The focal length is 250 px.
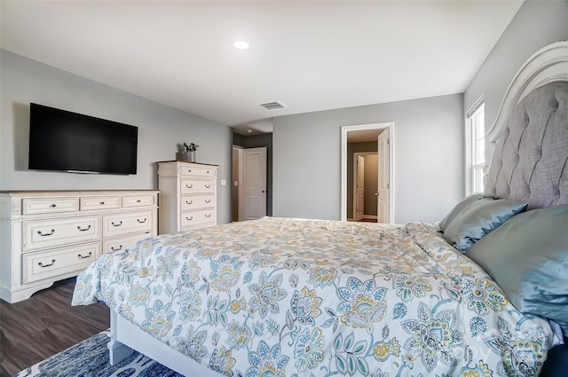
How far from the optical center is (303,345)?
97 cm

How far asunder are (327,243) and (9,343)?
7.54 ft

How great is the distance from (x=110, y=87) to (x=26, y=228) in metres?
2.06

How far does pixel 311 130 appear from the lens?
14.8 ft

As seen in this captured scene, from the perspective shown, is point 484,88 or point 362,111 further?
point 362,111

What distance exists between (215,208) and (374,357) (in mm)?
4058

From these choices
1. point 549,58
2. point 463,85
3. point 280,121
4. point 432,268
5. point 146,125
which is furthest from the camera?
point 280,121

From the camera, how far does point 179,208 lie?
388cm

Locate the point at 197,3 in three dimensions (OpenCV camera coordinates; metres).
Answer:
(-0.64, -1.37, 1.82)

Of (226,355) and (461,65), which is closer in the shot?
(226,355)

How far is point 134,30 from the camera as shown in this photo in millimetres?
2121

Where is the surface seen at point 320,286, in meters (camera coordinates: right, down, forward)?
(0.15, 0.40, 1.00)

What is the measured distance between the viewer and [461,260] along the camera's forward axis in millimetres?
1019

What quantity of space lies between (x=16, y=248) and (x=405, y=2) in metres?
3.92

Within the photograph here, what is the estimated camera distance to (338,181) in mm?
4336

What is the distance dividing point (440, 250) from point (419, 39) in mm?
2020

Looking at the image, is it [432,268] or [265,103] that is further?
[265,103]

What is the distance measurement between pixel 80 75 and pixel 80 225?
1.86 m

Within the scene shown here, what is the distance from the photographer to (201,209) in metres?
4.27

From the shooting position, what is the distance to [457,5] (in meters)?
1.84

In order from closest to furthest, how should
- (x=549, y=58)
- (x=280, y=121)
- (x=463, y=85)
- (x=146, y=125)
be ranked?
(x=549, y=58) < (x=463, y=85) < (x=146, y=125) < (x=280, y=121)

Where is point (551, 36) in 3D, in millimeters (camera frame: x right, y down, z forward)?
(1546, -877, 1421)

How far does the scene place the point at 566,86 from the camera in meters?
1.14
